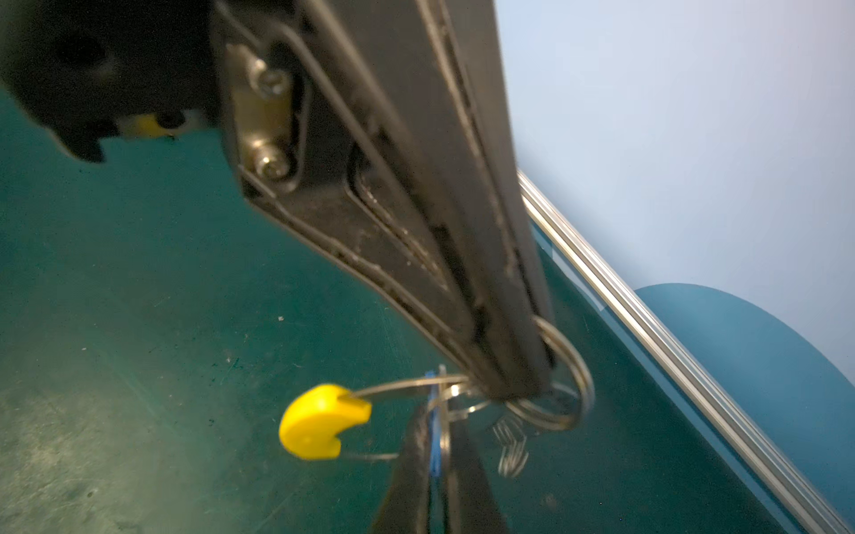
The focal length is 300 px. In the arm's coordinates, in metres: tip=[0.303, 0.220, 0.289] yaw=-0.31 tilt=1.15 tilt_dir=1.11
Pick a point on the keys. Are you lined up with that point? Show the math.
Keys: pixel (434, 444)
Where the gripper would land if it went straight down: (337, 469)
Gap right in the image: about -0.002 m
Gap up in the image: about -0.009 m (measured parallel to the ground, though from here the point appears above the landing spot)
Image right, in the arm's axes = (cos(yaw), sin(yaw)) = (cos(-0.31), sin(-0.31)) = (0.952, -0.305)
Image up, in the arm's axes = (-sin(yaw), cos(yaw)) = (0.305, 0.952)
Move = gap right * image right + gap up * image up = -0.002 * (0.952, -0.305) + (-0.009) * (0.305, 0.952) = (-0.005, -0.008) m
Goal = tip + move = (0.303, 0.220) + (-0.005, -0.008) = (0.298, 0.212) m
Length of the move = sqrt((-0.005)^2 + (-0.008)^2) = 0.009 m
Lined up (within 0.02 m)? 0.009 < 0.02, so yes
